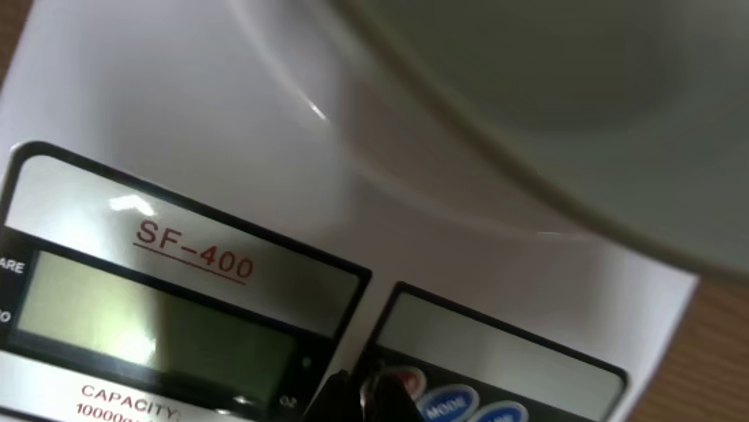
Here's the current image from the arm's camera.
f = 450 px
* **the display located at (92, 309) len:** 2.0 in
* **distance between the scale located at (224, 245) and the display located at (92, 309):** 1.1 in
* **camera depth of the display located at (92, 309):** 3.3 in
